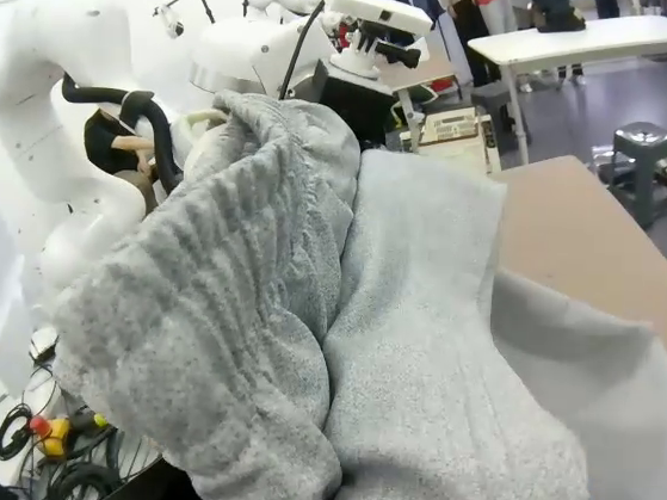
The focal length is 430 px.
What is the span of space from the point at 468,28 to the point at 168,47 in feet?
8.937

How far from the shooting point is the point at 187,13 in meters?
2.156

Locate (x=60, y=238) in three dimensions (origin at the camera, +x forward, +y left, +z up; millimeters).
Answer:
(596, 437, 23)

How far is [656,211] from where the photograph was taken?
5.350ft

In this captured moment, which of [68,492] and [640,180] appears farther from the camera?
[640,180]

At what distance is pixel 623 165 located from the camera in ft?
5.729

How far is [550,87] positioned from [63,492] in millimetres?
4143

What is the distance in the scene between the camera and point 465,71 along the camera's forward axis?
395.6cm

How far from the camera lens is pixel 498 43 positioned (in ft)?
5.586

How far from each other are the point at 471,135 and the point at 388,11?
56.78 inches

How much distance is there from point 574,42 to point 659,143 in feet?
1.877

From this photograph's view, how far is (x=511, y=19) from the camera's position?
10.446 ft

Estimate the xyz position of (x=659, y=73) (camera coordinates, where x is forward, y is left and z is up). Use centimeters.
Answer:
(293.1, -301.0, 166.0)

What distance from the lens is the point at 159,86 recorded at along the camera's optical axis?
2.324 m

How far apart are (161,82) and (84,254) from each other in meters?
2.096

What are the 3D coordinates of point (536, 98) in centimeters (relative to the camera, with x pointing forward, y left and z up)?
(325.1, -172.6, 129.8)

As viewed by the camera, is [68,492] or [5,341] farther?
[5,341]

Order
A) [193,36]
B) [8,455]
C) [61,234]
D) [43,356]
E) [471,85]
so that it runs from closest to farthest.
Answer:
[61,234] → [8,455] → [43,356] → [193,36] → [471,85]

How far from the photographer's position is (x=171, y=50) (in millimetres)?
2380

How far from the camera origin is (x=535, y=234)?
0.588 m

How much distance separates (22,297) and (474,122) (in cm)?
169.3

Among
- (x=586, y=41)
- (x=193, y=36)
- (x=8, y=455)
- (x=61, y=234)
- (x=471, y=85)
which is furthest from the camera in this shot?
(x=471, y=85)
